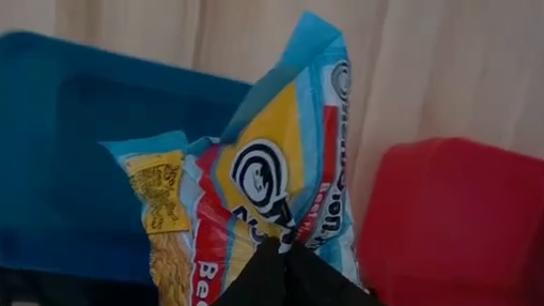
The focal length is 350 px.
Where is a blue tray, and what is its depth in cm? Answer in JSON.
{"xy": [74, 95], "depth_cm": 23.4}
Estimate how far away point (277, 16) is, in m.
0.247
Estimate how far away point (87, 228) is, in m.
0.249
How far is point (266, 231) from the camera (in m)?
0.104
